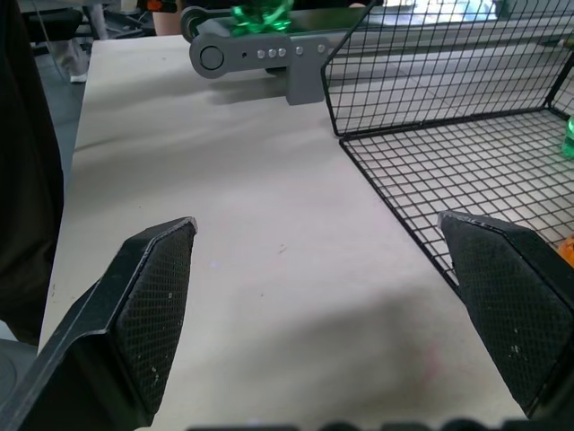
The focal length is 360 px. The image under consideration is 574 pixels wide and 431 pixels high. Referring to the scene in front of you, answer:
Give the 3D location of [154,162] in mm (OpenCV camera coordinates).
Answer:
(-106, -43, 294)

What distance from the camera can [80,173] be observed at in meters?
0.287

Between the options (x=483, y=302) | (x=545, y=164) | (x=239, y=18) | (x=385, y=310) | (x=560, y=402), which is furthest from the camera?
(x=239, y=18)

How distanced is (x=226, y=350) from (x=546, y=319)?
5.48 inches

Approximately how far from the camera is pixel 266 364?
16.7 cm

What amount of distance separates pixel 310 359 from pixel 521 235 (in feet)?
0.395

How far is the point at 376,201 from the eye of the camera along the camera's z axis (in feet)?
0.856

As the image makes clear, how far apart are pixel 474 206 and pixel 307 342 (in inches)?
6.67

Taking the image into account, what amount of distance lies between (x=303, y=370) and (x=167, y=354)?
0.103 metres

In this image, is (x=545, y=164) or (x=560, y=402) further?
(x=545, y=164)

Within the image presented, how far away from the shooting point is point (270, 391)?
15.8 cm

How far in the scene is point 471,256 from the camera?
0.088 meters

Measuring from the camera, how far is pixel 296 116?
0.357 metres

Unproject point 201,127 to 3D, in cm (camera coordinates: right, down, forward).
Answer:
(-7.7, -8.3, 33.8)

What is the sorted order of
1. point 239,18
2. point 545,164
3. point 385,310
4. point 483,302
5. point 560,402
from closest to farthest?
point 560,402
point 483,302
point 385,310
point 545,164
point 239,18

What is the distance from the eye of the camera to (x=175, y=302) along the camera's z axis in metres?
0.084

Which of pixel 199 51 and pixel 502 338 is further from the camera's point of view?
pixel 199 51

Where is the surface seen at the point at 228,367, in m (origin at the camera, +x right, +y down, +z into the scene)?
(-0.025, 0.071, 0.165)

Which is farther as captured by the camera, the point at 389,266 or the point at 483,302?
the point at 389,266

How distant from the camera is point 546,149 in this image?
0.319 metres

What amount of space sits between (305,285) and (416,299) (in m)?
0.062

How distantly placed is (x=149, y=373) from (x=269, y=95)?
1.187 ft

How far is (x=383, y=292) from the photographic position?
200 mm
